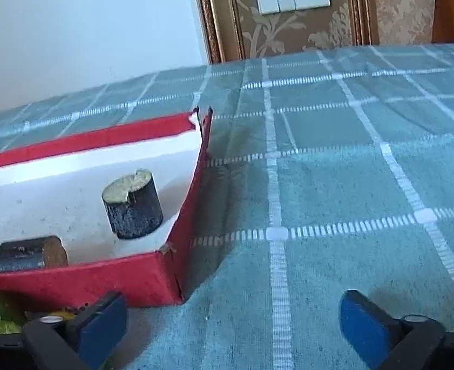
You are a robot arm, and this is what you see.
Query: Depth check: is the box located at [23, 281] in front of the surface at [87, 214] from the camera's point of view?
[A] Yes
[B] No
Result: [A]
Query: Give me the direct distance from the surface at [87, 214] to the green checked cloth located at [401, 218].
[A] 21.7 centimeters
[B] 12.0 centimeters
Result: [A]
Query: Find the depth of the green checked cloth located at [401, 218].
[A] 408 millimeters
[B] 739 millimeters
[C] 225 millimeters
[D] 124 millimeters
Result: [C]
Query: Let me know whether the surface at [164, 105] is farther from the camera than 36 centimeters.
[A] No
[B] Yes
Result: [B]
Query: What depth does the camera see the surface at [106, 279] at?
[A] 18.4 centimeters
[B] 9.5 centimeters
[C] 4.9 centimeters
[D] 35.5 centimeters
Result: [A]
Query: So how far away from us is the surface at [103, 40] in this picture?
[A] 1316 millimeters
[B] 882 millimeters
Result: [B]
